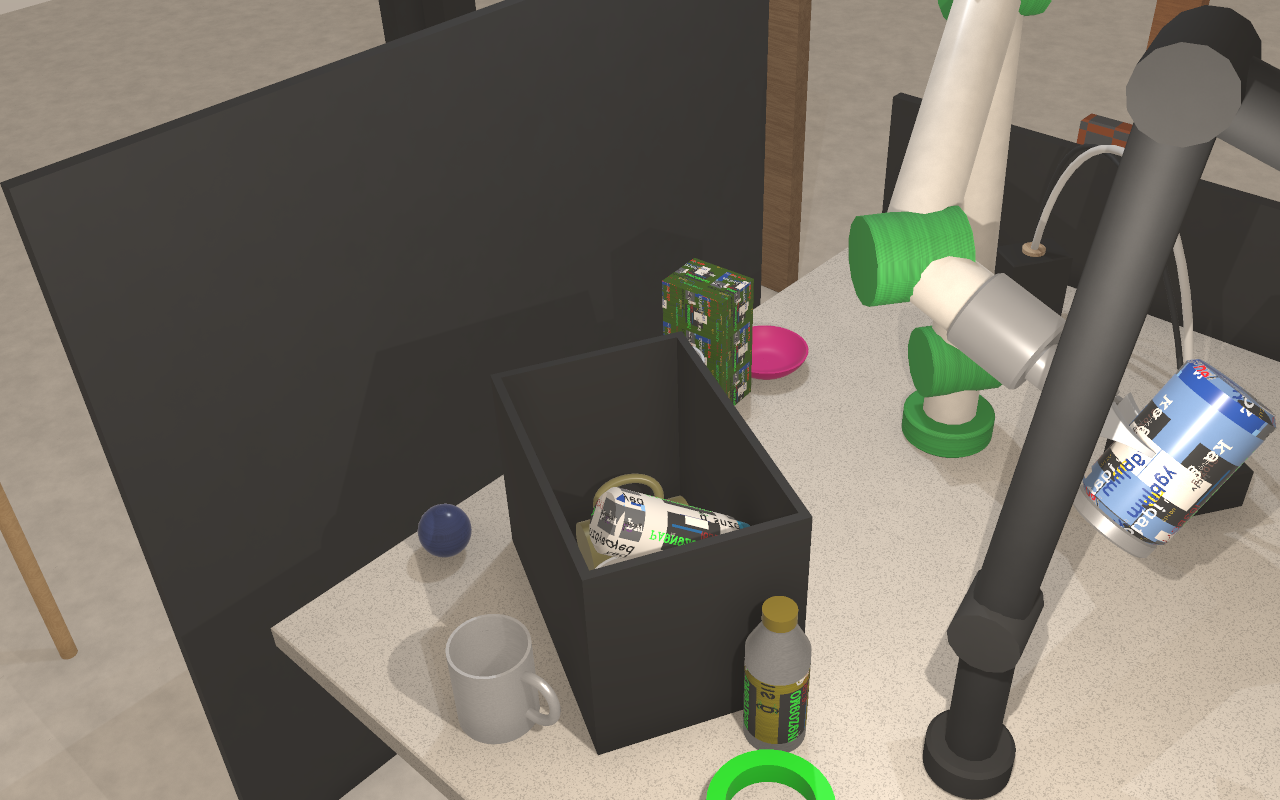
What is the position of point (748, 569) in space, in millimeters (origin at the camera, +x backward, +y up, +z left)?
(-1014, -142, -91)

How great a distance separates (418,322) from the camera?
5.128 ft

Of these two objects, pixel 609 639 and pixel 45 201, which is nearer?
pixel 609 639

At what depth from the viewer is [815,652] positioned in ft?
3.849

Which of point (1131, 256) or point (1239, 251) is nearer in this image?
point (1131, 256)

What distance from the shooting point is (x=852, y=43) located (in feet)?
13.836

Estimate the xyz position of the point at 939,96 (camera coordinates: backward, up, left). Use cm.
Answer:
(-108.3, 27.1, -26.7)

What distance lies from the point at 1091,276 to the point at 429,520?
0.750 metres

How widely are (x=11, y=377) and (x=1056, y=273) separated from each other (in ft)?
7.573

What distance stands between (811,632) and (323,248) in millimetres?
703

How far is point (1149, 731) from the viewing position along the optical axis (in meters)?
1.086

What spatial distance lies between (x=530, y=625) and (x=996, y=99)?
69.2cm

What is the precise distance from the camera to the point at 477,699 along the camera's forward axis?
1064 mm

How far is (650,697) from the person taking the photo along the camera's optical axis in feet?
3.495

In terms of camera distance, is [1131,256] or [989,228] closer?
[1131,256]

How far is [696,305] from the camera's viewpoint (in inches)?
55.25

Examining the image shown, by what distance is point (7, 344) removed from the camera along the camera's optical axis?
9.417ft
